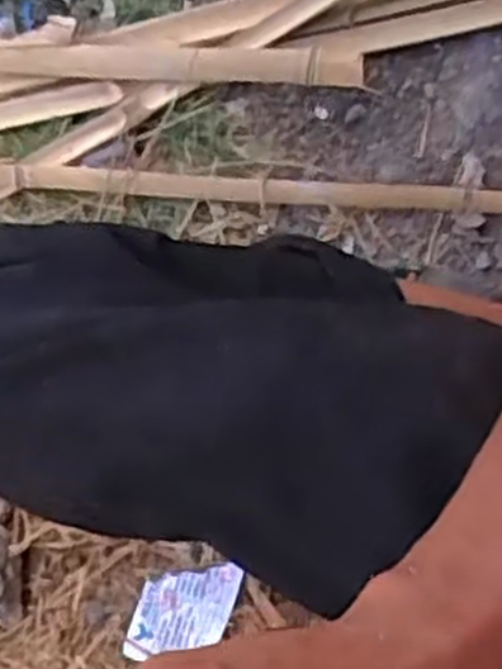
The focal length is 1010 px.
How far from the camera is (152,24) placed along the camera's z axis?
93.0 cm

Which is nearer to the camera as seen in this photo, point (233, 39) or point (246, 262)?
point (246, 262)

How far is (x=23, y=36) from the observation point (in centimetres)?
93.3

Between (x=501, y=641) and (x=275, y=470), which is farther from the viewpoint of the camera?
(x=275, y=470)

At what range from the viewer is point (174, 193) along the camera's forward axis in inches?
34.78

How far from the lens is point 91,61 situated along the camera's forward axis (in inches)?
36.32

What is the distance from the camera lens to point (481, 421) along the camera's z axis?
0.481m

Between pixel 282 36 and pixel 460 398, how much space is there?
51.9 cm

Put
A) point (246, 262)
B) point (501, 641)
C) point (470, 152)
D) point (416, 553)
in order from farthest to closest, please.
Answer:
point (470, 152) → point (246, 262) → point (416, 553) → point (501, 641)

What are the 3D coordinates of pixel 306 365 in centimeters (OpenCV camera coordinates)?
(2.7, 1.5, 48.7)

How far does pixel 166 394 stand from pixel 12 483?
0.119 meters

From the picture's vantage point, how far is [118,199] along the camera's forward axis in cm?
89.4

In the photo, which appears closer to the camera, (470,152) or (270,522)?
(270,522)

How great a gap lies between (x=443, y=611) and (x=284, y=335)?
23.7 cm

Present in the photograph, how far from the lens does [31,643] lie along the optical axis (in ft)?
2.606

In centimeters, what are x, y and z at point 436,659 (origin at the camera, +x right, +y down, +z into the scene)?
(4.9, 8.5, 26.0)

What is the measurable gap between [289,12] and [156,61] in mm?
127

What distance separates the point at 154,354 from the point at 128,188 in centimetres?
41.1

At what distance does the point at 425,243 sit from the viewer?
870mm

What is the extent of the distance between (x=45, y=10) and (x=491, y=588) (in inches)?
32.73

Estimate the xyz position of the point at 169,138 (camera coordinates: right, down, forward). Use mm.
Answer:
(-71, -173, 905)

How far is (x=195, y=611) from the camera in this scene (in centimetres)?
78.2

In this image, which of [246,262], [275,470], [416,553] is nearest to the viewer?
[416,553]
